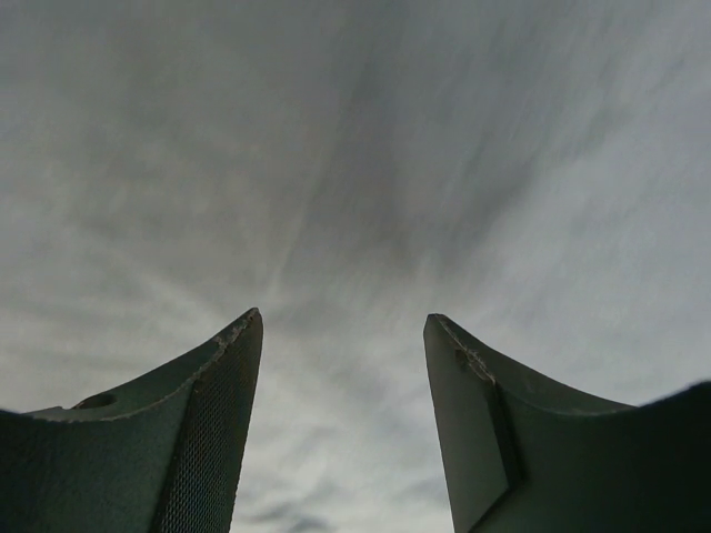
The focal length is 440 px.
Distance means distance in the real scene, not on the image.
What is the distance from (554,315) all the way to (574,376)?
0.127ft

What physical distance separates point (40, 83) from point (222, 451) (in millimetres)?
117

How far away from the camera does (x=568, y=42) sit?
0.399 feet

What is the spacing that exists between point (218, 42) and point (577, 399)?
124mm

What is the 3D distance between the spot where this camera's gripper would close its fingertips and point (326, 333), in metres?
0.032

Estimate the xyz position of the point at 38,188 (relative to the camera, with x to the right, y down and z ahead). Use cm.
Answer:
(-10.6, -2.7, 14.4)

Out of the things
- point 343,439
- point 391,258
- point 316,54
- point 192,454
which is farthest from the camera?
point 343,439

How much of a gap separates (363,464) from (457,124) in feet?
0.576

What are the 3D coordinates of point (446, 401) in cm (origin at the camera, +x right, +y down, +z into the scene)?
(2.5, 3.7, 12.0)

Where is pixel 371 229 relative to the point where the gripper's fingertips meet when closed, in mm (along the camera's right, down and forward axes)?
(9, -32, 4)

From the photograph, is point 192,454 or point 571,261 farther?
point 571,261

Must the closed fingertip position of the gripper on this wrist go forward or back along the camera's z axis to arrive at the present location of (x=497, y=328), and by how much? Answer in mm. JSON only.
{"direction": "forward", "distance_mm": 28}

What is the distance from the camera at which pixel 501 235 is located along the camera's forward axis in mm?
155

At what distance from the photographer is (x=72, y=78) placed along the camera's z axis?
12.6 cm

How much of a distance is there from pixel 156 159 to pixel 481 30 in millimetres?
105

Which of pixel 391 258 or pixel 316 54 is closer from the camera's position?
pixel 316 54

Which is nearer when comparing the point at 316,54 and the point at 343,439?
the point at 316,54

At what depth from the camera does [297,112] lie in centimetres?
13.2

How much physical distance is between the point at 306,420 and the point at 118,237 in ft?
0.381

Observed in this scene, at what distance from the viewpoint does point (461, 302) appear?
17.0cm

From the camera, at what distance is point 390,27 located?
0.119 metres

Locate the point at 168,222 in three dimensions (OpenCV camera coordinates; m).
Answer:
(-0.065, -0.016, 0.151)

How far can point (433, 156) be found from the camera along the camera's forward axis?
13.9 centimetres

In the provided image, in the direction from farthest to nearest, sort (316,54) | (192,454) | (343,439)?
(343,439) > (316,54) > (192,454)

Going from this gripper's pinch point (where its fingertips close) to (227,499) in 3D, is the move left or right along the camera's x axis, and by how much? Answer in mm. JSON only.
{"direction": "left", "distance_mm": 28}

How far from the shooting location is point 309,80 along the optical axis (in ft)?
0.415

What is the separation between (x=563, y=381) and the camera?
0.637ft
